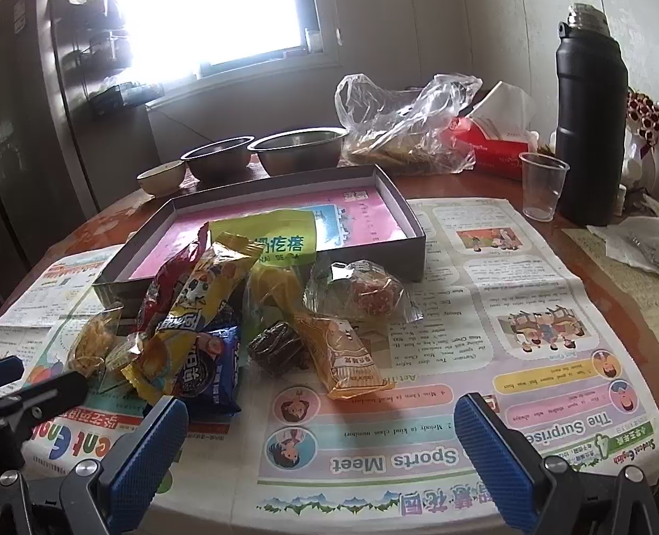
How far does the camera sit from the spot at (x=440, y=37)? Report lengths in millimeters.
I'd estimate 1158 millimeters.
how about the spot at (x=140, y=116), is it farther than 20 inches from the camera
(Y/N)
Y
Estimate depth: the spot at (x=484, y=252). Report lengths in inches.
It's about 11.3 inches away.
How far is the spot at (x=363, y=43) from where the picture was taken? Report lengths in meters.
That's 1.182 meters.
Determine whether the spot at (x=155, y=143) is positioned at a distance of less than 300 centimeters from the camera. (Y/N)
Y
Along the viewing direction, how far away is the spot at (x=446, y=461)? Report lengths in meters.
Somewhere near 0.132 meters.
